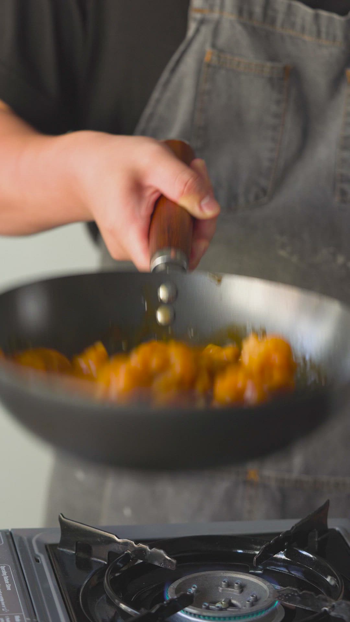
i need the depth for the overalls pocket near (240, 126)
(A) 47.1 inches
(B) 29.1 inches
(A) 47.1 inches

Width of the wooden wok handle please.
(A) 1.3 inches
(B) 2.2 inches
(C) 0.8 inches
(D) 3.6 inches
(A) 1.3 inches

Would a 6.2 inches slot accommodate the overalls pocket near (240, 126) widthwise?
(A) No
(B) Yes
(B) Yes

